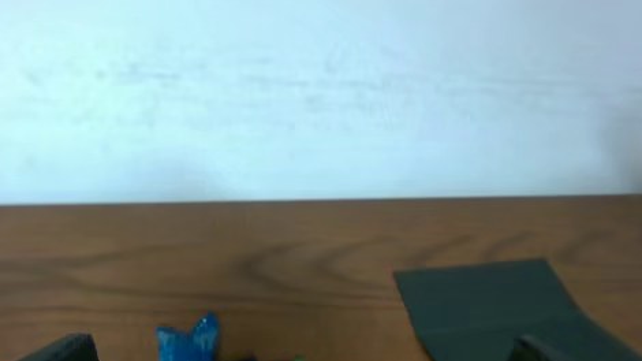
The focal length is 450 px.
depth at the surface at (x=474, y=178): 63 centimetres
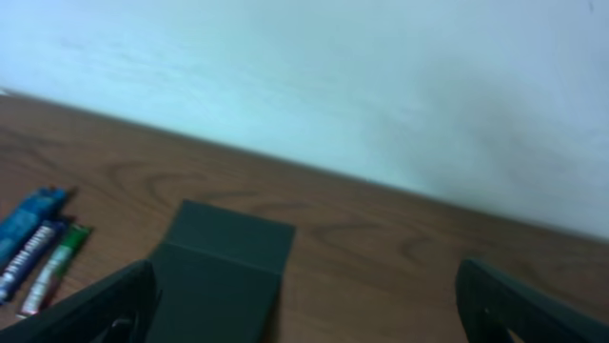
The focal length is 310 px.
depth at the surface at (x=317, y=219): 49 centimetres
